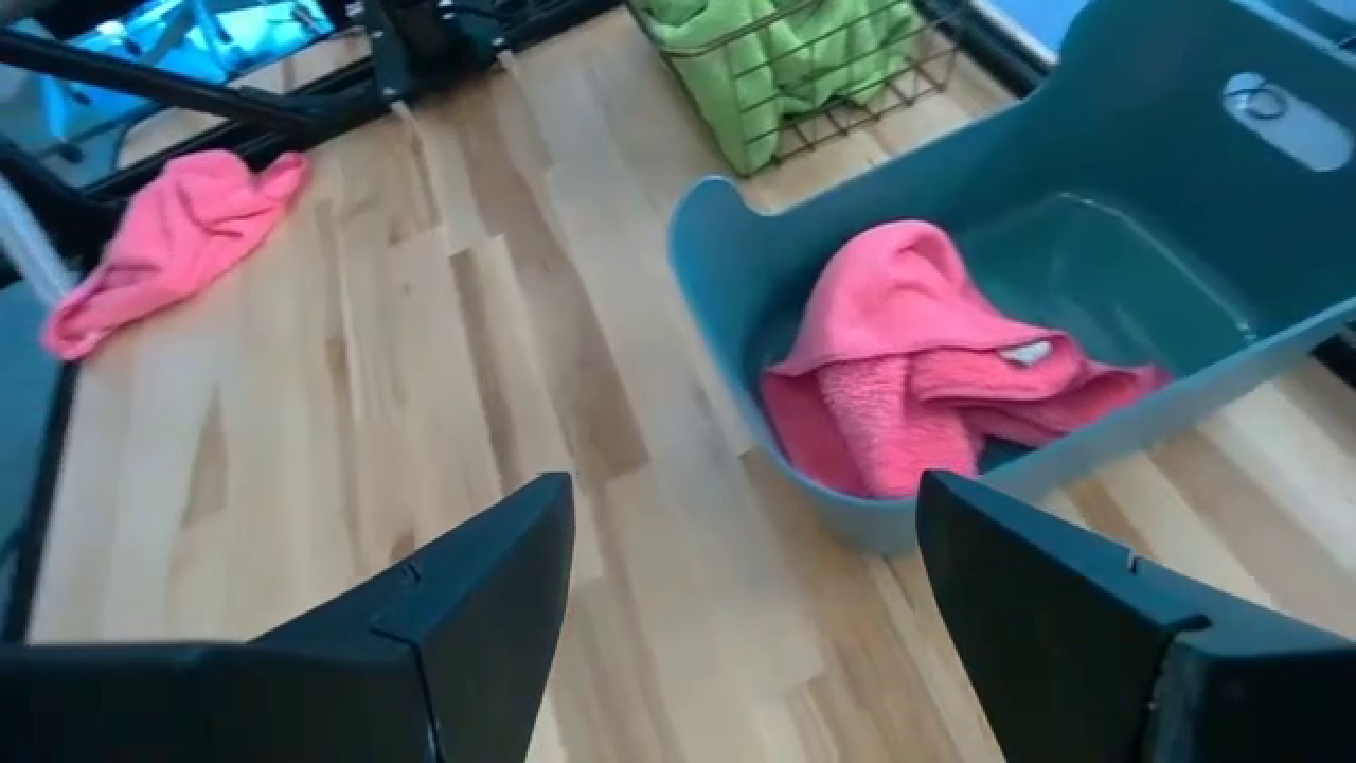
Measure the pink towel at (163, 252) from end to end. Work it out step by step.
True span ≈ 21.0 cm
Edge pixels: (59, 357), (247, 170)
Apparent span = √((247 − 59)² + (357 − 170)²) = 265 px
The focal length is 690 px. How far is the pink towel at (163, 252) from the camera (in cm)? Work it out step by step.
Distance from the camera = focal length × true span ÷ apparent span = 690 × 21.0 ÷ 265 = 54.7 cm
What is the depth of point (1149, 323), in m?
0.357
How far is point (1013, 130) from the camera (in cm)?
36.8
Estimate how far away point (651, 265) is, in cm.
46.6
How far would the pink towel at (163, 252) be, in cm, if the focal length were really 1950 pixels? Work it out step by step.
Distance from the camera = focal length × true span ÷ apparent span = 1950 × 21.0 ÷ 265 = 154.5 cm
